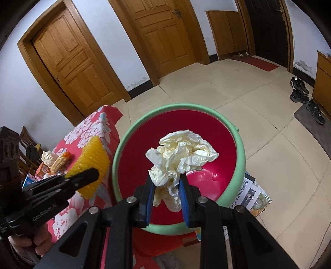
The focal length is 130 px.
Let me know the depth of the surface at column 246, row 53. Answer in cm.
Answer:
141.6
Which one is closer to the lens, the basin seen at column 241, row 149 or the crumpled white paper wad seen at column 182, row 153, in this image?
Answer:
crumpled white paper wad
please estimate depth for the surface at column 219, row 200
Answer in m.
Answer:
0.122
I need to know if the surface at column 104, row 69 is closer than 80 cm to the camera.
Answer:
No
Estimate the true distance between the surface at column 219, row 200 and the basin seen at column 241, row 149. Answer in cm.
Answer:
7.4
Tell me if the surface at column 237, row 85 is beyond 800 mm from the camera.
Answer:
Yes
